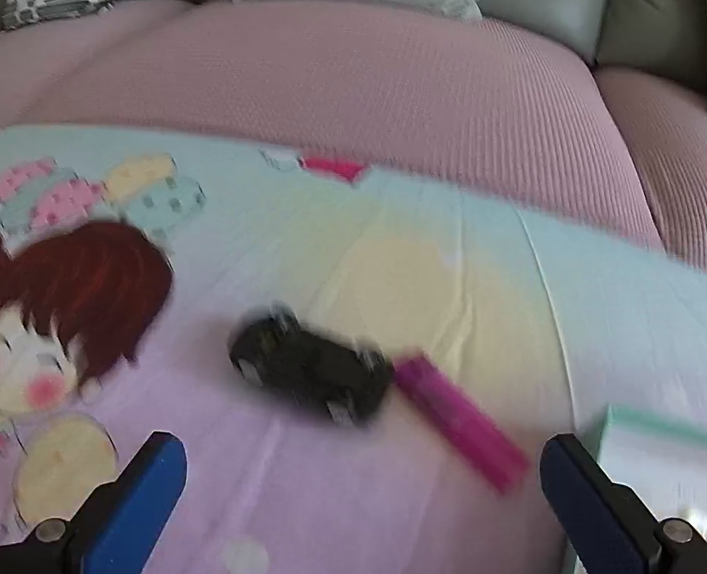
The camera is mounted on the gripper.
Can you tell how far the black toy car at (311, 371) is from the camera?
=> about 0.186 m
Which of the point at (1, 375) and the point at (120, 526) is at the front, depth-wise?
=> the point at (120, 526)
Which one's further back, the point at (645, 436) or the point at (188, 51)?
=> the point at (188, 51)
